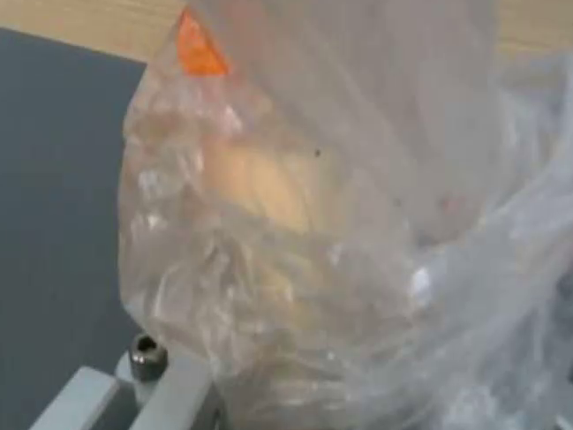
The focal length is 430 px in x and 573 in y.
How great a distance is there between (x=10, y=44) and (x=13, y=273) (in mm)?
119

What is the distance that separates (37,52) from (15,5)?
0.049 meters

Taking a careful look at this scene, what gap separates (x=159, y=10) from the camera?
0.243m

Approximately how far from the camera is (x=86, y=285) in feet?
0.427

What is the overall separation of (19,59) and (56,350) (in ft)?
0.434

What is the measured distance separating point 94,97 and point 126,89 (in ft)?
0.049

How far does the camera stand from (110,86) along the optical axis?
19.1 centimetres

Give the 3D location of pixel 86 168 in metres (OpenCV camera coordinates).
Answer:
(-0.078, -0.014, 0.160)

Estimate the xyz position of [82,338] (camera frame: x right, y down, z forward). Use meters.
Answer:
(-0.060, 0.027, 0.120)

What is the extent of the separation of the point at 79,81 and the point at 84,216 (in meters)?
0.069

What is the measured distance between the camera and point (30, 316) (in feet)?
0.397

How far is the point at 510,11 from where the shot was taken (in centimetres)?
29.7

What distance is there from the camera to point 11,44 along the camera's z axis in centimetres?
20.2

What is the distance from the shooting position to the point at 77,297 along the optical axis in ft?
0.417

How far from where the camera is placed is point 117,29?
224 mm

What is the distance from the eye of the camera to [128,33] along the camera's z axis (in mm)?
222

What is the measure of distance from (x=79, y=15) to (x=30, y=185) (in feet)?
0.363

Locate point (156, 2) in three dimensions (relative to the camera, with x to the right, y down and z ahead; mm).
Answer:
(-76, -94, 248)
